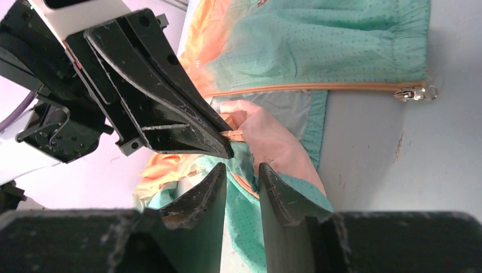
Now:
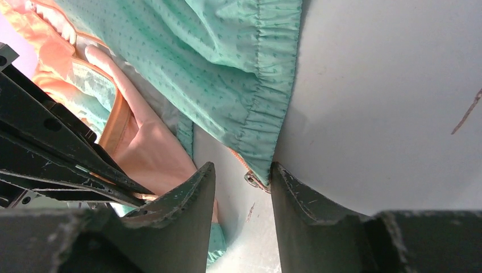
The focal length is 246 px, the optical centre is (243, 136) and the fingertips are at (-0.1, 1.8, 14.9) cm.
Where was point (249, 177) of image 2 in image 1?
[403, 93]
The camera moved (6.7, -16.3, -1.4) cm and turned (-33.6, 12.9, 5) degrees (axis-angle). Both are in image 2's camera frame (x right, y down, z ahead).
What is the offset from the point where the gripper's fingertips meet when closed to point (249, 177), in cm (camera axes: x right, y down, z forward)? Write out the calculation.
Same point in image 1: (403, 93)
Lens distortion: small
Corrected for the turn = (403, 93) rotated by (33.6, -12.9, -5) degrees = (359, -94)
Shift in y = -94 - 177 = -271 px
Pixels from centre = -94 - 136 = -230 px
Depth = (focal length * move down - pixels from centre * move ahead) / shift = (246 * (-16.3) - (-230) * (-1.4)) / (-271) = (-4009.8 - 322) / (-271) = -4331.8 / (-271) = 16.0 cm
Right of the camera = (x - centre x) * depth / focal length = (249 - 243) * 16.0 / 246 = 0.4 cm
Down from the camera = (y - centre y) * depth / focal length = (177 - 136) * 16.0 / 246 = 2.7 cm
From the fingertips = (right, down, depth) - fingertips = (0.4, 2.7, 16.0) - (-0.1, 1.8, 14.9) = (0.5, 0.9, 1.1) cm
Is that point where the fingertips would close? maybe
